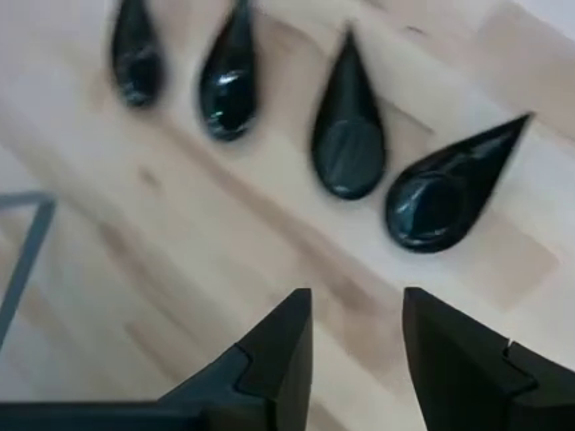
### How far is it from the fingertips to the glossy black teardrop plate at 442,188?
Distance is 14.2 centimeters.

